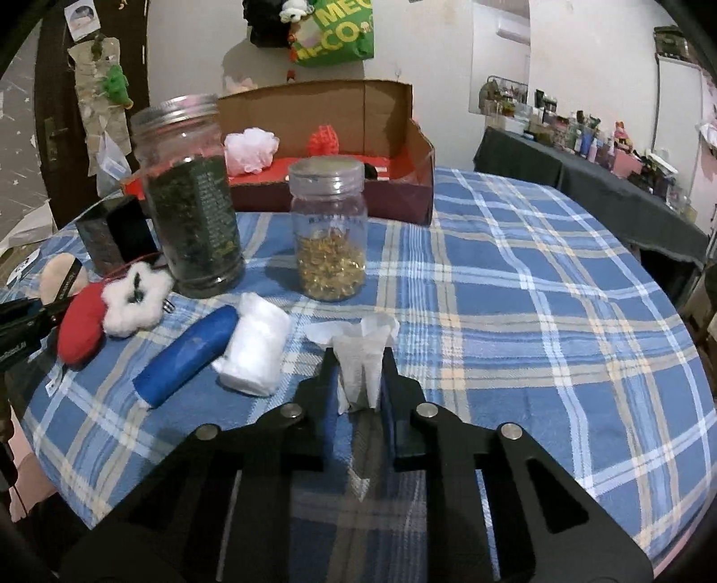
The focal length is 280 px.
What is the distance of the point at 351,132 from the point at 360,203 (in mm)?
351

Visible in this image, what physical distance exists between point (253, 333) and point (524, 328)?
150mm

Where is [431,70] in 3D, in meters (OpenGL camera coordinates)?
(0.334, 0.952, -0.914)

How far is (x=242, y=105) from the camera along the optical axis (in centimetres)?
39.0

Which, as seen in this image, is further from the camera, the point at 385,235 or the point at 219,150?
the point at 385,235

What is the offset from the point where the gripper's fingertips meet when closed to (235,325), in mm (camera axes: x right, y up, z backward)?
(-63, 16, -3)

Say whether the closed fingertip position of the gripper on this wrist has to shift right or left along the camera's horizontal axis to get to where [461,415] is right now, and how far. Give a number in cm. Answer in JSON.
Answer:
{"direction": "right", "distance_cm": 4.6}

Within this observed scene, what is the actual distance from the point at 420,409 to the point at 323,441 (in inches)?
1.20

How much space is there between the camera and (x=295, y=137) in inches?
16.92

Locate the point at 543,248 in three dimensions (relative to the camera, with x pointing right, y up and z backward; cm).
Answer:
(18.1, 3.6, -22.1)

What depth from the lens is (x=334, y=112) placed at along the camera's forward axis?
0.40 meters

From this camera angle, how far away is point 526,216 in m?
0.28

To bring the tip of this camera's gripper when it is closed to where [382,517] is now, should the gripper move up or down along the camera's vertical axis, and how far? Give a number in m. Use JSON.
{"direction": "down", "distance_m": 0.047}

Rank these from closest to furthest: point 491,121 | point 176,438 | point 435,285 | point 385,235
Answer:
point 176,438, point 435,285, point 385,235, point 491,121

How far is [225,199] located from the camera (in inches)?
5.94

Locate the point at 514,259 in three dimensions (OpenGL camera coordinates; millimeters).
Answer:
(131, 22, -203)

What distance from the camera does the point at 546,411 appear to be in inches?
3.98

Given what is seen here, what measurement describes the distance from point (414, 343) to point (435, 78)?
1.28 m

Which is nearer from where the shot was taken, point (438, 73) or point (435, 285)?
point (435, 285)

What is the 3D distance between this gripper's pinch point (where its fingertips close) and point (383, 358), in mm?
22

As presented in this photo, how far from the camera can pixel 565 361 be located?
0.399 feet

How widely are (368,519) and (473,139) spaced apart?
1389mm

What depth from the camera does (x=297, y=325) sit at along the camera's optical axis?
151mm

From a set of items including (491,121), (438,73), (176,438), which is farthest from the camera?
(491,121)

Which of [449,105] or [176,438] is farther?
[449,105]

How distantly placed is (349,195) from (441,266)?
0.301 feet

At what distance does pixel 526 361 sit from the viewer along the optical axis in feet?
0.41
